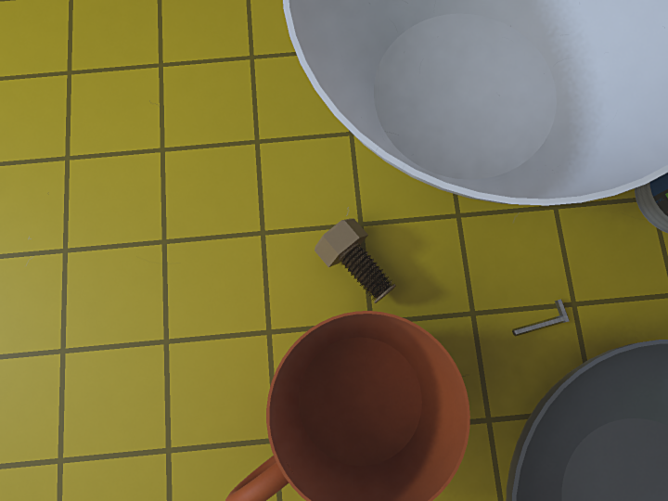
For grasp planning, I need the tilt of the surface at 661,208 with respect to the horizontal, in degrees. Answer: 89 degrees.
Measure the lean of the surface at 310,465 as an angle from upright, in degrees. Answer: 6 degrees.
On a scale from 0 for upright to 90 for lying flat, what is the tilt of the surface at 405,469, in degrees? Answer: 6 degrees.
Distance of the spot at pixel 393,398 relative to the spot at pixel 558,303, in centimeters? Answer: 10.6 cm.
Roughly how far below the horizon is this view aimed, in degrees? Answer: 78 degrees.
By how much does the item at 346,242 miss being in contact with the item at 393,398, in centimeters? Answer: 1.6 cm.
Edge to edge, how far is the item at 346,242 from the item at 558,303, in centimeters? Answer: 7.0 cm.
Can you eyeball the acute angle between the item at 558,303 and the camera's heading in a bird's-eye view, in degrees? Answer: 76 degrees.
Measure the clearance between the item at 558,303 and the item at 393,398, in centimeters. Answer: 5.8 cm.
